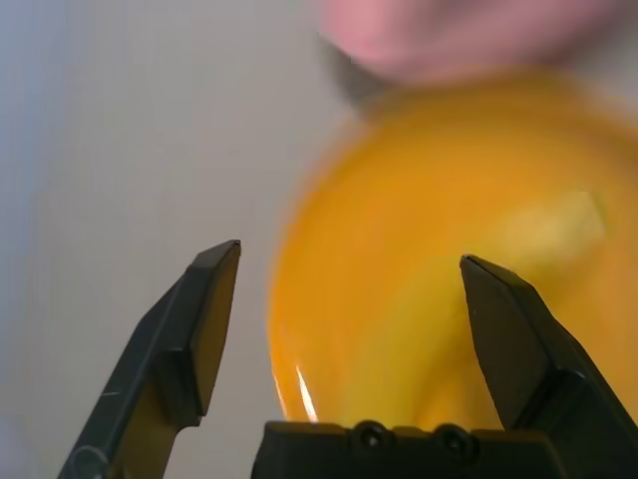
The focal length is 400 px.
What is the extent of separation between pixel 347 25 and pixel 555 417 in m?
0.184

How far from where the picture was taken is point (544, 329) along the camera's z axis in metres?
0.083

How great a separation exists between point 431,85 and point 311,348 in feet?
0.491

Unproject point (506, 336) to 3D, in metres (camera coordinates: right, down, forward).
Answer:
(0.045, 0.023, 0.093)

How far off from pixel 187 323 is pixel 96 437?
0.085 ft

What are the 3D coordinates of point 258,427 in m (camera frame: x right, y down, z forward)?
(-0.038, 0.116, 0.245)

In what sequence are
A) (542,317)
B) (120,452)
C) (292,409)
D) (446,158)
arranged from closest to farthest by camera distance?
(120,452) → (542,317) → (446,158) → (292,409)

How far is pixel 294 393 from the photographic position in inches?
9.17

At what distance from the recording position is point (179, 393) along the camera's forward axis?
0.271ft

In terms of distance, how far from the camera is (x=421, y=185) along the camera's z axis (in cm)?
17.8

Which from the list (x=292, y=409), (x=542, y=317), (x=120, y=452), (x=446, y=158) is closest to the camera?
(x=120, y=452)

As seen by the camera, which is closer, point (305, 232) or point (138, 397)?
point (138, 397)

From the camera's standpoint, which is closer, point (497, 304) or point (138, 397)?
point (138, 397)

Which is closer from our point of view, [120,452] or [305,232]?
[120,452]

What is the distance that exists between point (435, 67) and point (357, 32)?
0.152 ft

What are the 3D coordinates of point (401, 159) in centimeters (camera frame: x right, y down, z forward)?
(3.8, -3.8, 18.2)

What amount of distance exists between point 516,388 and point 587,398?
1.6 cm

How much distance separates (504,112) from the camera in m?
0.154

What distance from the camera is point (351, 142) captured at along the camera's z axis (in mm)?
198

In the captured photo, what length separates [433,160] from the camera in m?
0.174

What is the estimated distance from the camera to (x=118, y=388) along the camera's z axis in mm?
70

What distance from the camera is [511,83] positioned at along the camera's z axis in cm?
15.1
